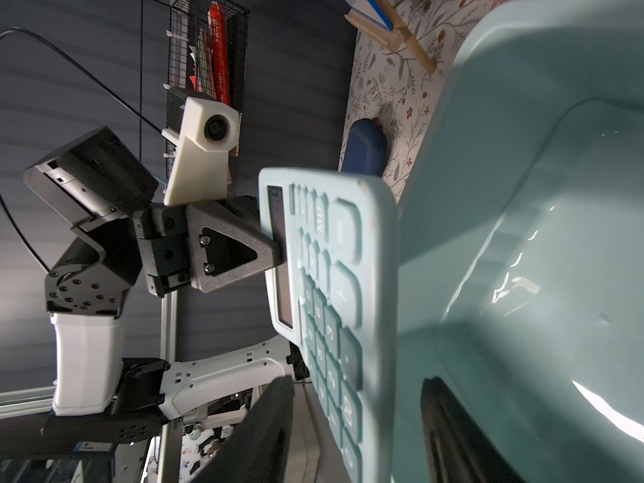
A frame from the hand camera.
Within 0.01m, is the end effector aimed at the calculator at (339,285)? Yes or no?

No

